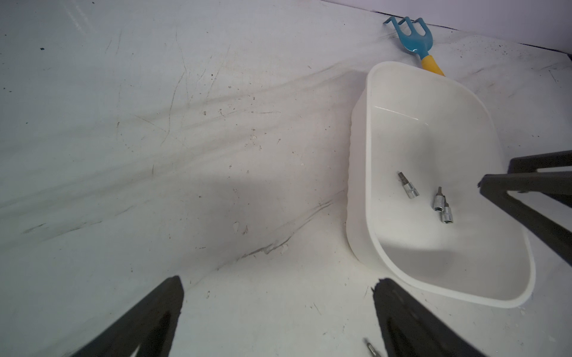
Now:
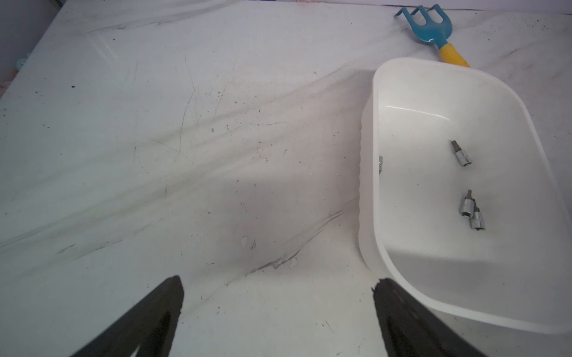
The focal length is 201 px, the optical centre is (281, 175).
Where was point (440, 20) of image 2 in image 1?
[423, 33]
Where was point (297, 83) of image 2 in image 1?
[291, 75]
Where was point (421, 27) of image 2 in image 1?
[407, 37]
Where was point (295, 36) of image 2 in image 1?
[291, 28]
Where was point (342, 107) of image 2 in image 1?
[334, 103]
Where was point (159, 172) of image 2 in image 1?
[145, 152]
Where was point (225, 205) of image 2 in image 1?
[217, 190]
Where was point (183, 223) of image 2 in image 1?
[171, 206]
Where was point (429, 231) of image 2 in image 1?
[407, 222]
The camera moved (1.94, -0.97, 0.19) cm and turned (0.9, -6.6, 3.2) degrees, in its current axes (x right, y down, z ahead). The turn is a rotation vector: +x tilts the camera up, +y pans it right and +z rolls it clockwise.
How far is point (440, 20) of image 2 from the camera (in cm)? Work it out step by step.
Match in image 1: (423, 33)
Lens distortion: small, but non-square pixels can throw off triangulation
Depth by eye ≈ 35.1 cm
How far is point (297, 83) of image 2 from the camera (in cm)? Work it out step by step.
Match in image 1: (291, 75)
Lens distortion: small, but non-square pixels can throw off triangulation
Depth by eye ≈ 30.5 cm
